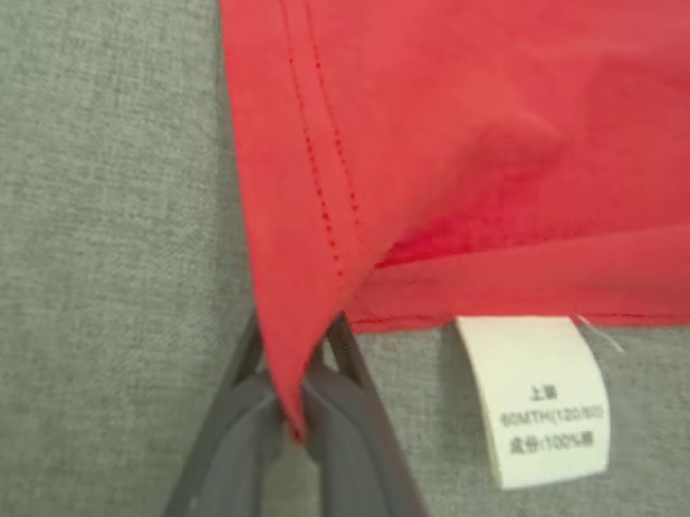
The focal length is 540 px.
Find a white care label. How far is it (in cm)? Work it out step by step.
Position in the image: (545, 402)
Opposite edges: (521, 317), (562, 481)
Apparent span = √((562 - 521)² + (481 - 317)²) = 169 px
True span ≈ 2.9 cm
Depth = focal length × true span / apparent span = 540 × 2.9 / 169 = 9.3 cm
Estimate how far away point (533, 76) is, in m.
0.120
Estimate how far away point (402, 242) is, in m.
0.103
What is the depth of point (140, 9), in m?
0.105
